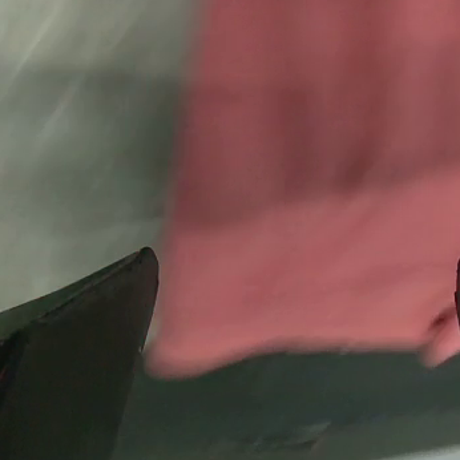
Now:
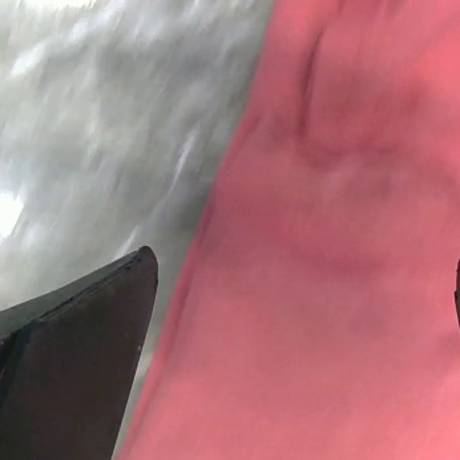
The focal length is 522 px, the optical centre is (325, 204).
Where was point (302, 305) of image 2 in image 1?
out of view
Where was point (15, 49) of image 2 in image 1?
out of view
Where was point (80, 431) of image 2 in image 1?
on the gripper
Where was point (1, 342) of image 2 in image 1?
on the gripper
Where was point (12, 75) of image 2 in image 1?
out of view
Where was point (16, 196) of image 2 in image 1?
out of view
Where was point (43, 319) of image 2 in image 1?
on the gripper
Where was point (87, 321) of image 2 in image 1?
on the gripper
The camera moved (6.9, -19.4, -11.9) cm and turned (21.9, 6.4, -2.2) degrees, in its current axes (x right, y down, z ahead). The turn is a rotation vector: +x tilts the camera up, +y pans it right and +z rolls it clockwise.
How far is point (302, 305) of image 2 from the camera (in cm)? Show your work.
In image 1: out of view, so can't triangulate
Depth by eye: about 25.5 cm
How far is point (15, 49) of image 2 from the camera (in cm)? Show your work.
In image 1: out of view, so can't triangulate
Depth by eye: about 18.1 cm
